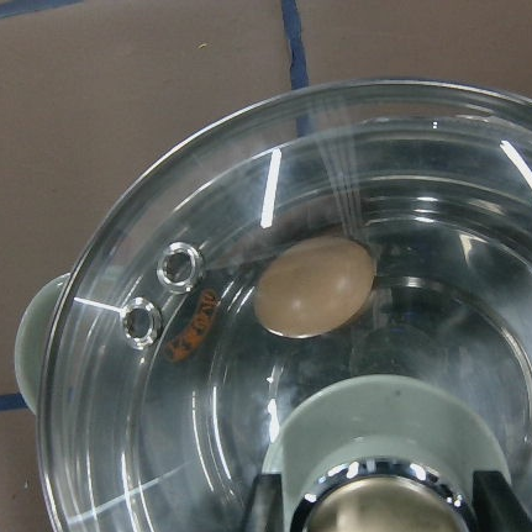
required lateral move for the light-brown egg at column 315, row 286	left
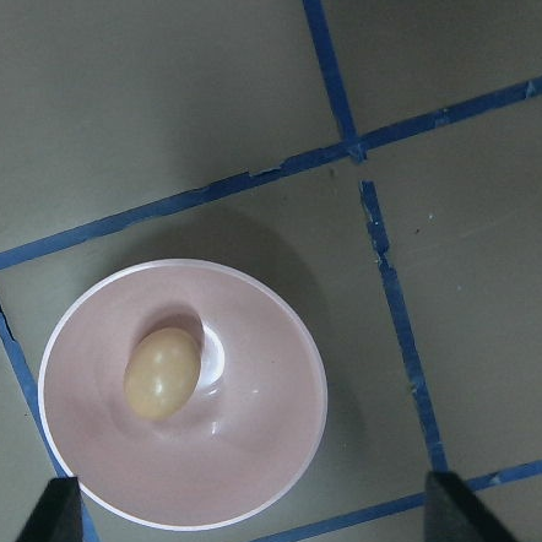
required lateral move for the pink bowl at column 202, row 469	left
